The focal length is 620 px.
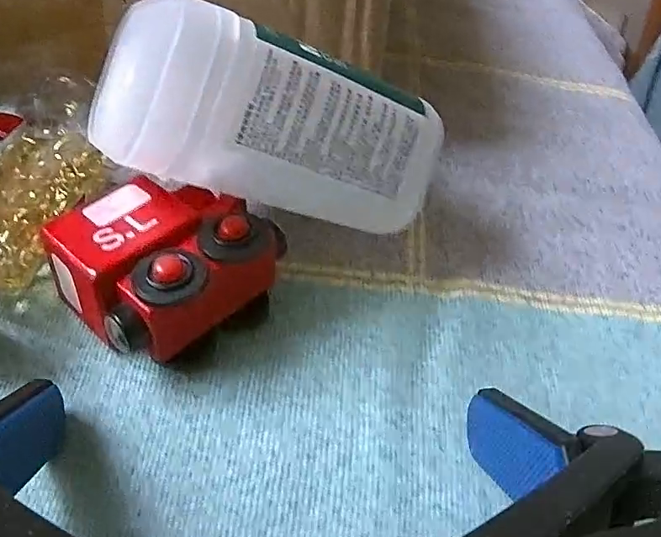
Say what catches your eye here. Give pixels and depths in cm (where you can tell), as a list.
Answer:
- box (115,2)
- red toy train (164,275): 14.2 cm
- tilted white bottle (265,123): 14.0 cm

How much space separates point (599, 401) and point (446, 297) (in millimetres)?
56

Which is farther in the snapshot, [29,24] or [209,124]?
[29,24]

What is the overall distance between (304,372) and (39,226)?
8.7 centimetres

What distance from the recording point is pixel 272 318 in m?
0.175

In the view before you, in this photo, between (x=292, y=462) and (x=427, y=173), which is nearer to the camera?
(x=292, y=462)

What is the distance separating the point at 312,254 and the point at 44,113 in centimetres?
9.3

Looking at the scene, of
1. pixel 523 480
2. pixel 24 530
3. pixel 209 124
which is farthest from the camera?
pixel 209 124

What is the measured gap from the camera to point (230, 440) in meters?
0.148

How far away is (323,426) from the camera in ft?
0.502

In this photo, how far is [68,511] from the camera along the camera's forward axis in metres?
0.128

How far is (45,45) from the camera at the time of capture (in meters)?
0.204

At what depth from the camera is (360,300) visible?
7.24 inches

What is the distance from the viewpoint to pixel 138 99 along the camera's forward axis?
13.1 cm

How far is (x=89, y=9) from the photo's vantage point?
19.3 cm

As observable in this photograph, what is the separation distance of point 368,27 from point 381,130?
0.184 ft

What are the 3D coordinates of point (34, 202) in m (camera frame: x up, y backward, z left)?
(0.019, -0.166, 0.085)

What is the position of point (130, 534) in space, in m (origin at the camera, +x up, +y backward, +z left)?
(-0.060, -0.127, 0.044)
